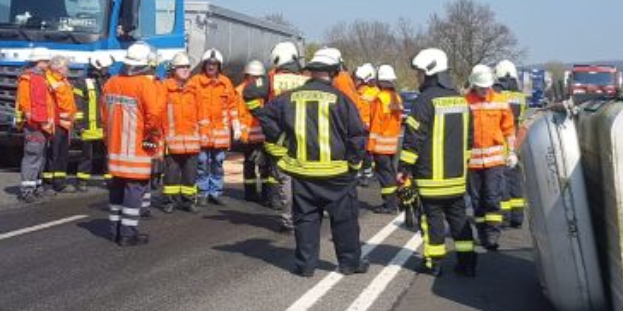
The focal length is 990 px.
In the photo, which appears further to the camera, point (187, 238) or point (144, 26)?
point (144, 26)

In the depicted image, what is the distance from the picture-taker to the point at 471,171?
9463mm

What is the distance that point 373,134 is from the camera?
1222 centimetres

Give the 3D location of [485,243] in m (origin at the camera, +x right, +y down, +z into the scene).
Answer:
(1.71, 0.87, 9.73)

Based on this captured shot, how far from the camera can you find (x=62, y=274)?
810cm

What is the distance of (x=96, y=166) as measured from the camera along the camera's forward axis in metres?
18.5

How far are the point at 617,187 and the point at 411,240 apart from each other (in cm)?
491

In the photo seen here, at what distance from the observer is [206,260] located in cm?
888

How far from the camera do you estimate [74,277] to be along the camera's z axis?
26.1 feet

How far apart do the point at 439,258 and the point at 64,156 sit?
7.50m

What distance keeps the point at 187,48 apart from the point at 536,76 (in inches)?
1569

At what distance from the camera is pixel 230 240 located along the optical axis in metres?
10.1

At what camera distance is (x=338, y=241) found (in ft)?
27.1

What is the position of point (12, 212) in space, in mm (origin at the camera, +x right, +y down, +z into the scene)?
(-3551, 679, 12007)

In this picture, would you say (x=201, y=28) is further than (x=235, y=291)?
Yes

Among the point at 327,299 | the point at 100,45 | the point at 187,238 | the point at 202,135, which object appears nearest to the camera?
the point at 327,299

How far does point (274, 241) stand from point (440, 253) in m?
2.42

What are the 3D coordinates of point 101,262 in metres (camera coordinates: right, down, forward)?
(-1.81, 0.92, 8.68)

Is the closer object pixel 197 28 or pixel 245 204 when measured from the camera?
pixel 245 204

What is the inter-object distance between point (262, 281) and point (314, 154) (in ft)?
3.59

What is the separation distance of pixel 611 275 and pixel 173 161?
7.28 metres

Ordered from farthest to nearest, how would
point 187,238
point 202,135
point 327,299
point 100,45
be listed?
point 100,45
point 202,135
point 187,238
point 327,299

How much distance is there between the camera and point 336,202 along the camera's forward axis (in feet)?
26.6
